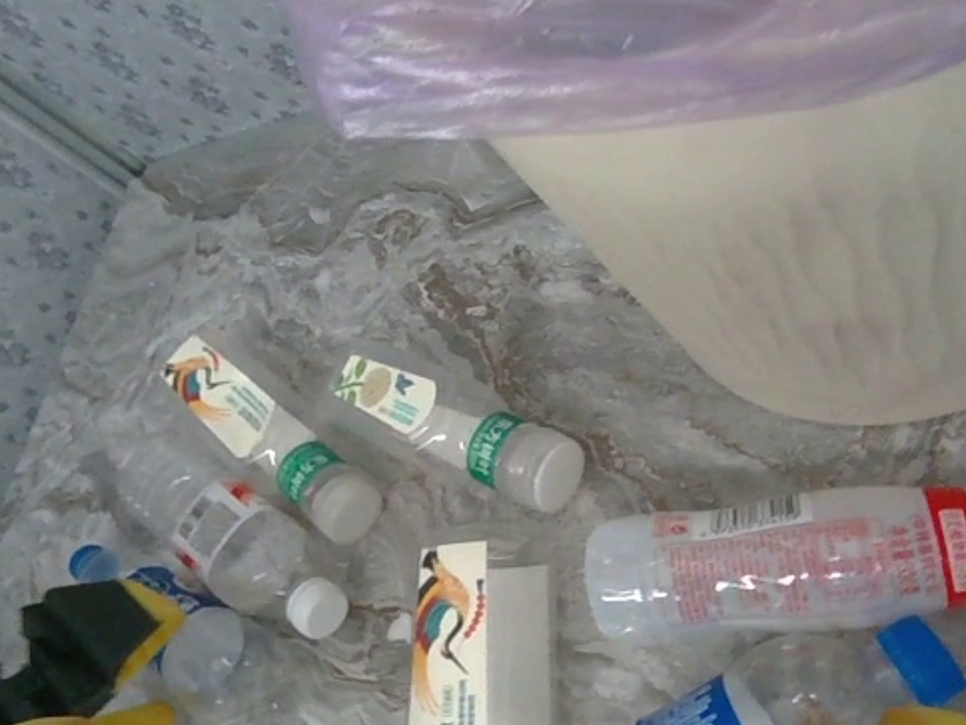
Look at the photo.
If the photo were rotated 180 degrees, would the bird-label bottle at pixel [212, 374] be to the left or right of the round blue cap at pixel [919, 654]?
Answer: right
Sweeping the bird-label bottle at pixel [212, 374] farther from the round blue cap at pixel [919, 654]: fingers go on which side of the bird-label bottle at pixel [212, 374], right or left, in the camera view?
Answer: right
